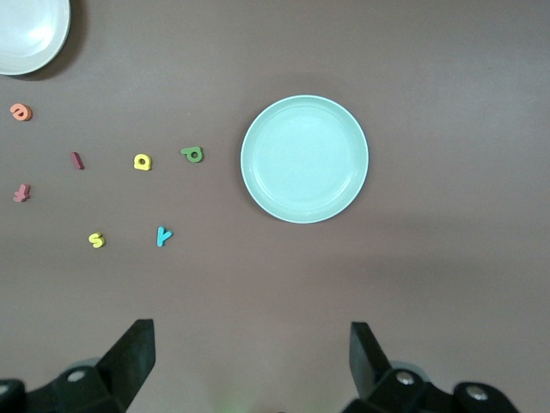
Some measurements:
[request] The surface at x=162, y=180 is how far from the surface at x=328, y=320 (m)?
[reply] 0.382
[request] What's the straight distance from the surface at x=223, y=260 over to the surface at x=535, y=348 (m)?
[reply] 0.596
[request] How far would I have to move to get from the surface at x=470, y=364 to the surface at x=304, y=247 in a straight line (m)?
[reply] 0.391
